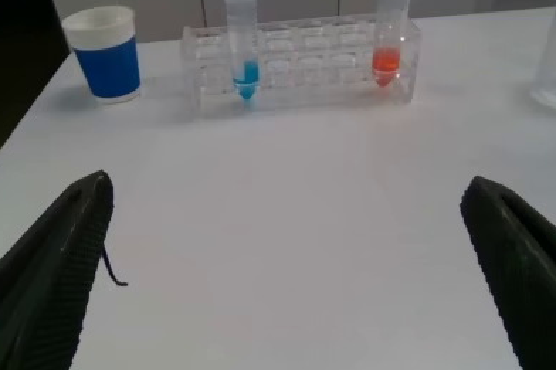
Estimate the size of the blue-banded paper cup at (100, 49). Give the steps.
True size ≈ 10.9 cm
Endpoints: (96, 7), (107, 103)
Size in the image = √((107 − 96)² + (103 − 7)²) = 97 px
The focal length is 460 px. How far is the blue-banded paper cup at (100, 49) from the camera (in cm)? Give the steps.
Depth = focal length × true size / size in the image = 460 × 10.9 / 97 = 51.7 cm
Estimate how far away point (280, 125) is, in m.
0.470
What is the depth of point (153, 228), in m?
0.368
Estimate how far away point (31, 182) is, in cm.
43.1
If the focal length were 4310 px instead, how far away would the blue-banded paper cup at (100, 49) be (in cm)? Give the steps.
Depth = focal length × true size / size in the image = 4310 × 10.9 / 97 = 484.3 cm
